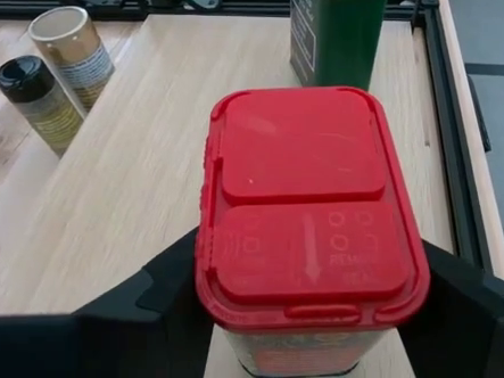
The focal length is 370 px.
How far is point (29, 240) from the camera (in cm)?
17.7
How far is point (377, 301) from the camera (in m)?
0.071
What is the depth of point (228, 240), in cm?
7.7
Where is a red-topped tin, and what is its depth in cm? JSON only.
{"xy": [312, 262], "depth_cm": 7.3}
